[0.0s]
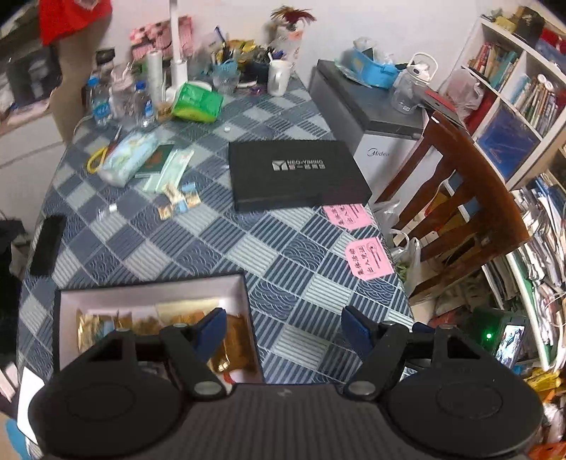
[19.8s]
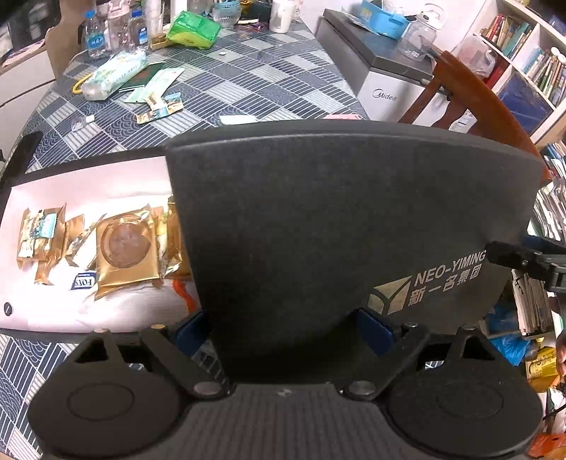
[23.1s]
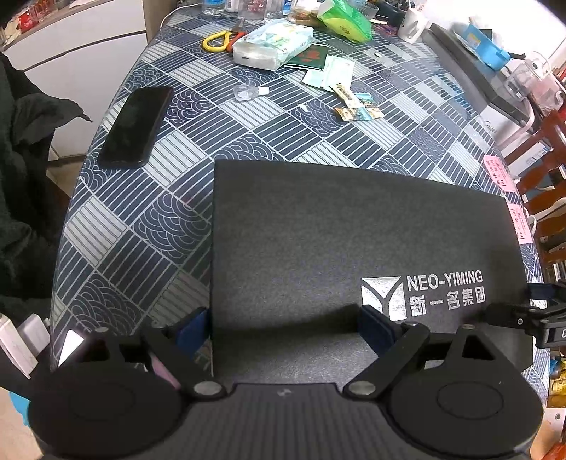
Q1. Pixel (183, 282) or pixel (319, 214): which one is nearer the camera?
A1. pixel (319, 214)

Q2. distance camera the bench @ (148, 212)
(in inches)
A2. 10.8

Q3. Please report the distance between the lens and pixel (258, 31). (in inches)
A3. 13.4

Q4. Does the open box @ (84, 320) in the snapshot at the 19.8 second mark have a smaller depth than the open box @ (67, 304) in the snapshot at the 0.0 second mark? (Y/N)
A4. Y

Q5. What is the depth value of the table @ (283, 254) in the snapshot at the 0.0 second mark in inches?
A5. 20.7

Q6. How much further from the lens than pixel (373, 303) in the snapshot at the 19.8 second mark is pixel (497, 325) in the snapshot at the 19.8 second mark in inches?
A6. 29.3

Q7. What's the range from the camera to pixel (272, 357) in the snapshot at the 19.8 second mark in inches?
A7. 5.3

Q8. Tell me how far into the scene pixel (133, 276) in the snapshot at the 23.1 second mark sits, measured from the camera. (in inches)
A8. 9.8

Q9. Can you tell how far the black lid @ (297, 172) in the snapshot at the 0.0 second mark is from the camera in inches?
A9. 23.3

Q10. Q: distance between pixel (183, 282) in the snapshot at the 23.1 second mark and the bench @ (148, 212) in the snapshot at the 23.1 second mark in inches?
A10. 3.7

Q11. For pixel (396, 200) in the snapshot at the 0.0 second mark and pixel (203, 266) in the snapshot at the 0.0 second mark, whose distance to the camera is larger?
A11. pixel (396, 200) in the snapshot at the 0.0 second mark

